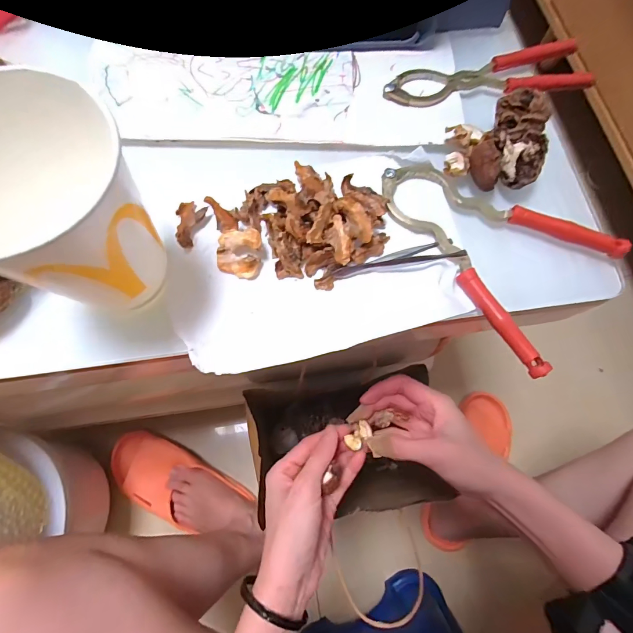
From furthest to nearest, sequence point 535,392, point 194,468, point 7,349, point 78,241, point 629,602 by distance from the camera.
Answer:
point 535,392
point 194,468
point 629,602
point 7,349
point 78,241

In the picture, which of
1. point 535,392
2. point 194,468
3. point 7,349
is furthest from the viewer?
point 535,392

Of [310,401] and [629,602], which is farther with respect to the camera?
[310,401]

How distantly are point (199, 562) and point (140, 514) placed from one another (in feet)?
0.94

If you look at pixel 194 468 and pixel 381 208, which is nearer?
pixel 381 208

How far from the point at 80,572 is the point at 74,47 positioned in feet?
1.27

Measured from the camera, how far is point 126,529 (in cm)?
58.0

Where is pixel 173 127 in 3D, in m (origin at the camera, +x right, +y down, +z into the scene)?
(-0.101, -0.134, 0.256)

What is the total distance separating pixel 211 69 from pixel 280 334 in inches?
8.50

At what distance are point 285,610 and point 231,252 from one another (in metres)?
0.24

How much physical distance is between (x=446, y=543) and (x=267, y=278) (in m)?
0.59

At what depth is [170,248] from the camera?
229 millimetres

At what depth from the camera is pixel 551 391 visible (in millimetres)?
685

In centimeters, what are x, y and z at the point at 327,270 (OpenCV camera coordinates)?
(0.7, -2.9, 22.5)

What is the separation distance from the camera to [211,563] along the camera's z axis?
15.10 inches

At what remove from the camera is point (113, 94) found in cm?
26.5

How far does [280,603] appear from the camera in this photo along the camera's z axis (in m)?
0.25

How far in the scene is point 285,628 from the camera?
0.24 metres

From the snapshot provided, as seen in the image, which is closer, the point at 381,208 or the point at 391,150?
the point at 381,208

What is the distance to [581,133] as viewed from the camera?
0.84 m

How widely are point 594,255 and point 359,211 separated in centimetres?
16.1

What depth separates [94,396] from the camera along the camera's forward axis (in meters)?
0.58

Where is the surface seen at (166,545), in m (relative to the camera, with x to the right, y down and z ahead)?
(-0.147, 0.226, 0.355)
